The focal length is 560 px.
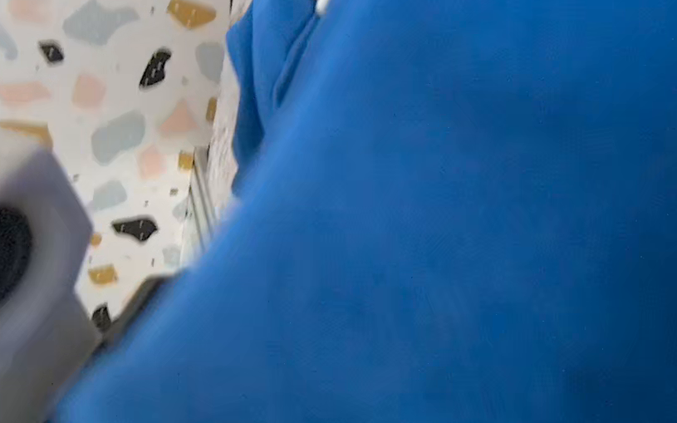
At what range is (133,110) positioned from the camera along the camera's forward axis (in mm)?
638

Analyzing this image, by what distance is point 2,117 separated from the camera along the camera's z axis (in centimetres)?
61.9

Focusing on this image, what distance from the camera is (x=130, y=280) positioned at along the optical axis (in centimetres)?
72.1

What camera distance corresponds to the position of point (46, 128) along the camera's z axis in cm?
62.9

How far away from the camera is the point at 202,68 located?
0.63 m

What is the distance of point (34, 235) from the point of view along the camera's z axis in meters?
0.12

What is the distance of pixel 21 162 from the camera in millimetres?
114

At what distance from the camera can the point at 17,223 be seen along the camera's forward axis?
0.12 m

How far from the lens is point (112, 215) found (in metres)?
0.68
